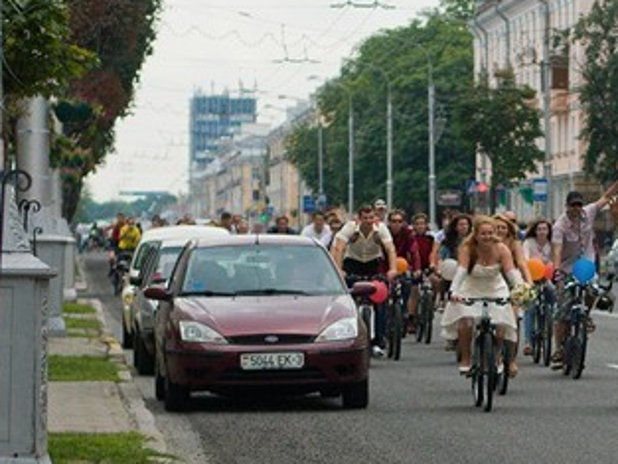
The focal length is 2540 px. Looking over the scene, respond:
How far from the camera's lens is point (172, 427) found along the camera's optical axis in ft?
60.6

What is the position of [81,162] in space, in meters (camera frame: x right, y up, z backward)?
(-5.29, 1.61, -59.56)

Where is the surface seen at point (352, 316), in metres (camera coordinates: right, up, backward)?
(0.34, -0.67, -20.08)

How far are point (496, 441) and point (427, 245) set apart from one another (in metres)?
16.0

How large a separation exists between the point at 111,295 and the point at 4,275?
4716 cm

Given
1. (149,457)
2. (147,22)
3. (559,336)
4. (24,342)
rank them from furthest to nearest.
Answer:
(147,22), (559,336), (149,457), (24,342)

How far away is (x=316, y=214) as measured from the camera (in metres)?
33.7

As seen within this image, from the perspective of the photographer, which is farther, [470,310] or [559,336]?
[559,336]

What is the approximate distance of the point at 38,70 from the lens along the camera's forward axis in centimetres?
1924

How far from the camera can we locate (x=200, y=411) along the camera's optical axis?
20139 millimetres

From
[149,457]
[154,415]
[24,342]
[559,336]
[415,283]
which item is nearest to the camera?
[24,342]

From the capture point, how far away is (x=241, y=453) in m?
16.2

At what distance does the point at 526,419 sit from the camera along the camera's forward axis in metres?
18.6

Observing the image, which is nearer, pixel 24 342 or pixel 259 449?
pixel 24 342

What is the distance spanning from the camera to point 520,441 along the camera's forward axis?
1655 cm

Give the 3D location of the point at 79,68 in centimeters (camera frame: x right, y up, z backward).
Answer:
(-167, 119, -1859)

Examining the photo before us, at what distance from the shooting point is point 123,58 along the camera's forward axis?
65558 millimetres

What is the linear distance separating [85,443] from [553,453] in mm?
2860

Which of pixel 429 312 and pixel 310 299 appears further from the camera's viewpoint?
pixel 429 312

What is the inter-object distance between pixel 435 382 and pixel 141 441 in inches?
327

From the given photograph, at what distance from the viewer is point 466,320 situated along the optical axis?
20480mm

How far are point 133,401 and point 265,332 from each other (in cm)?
118

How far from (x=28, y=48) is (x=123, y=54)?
45.7 metres
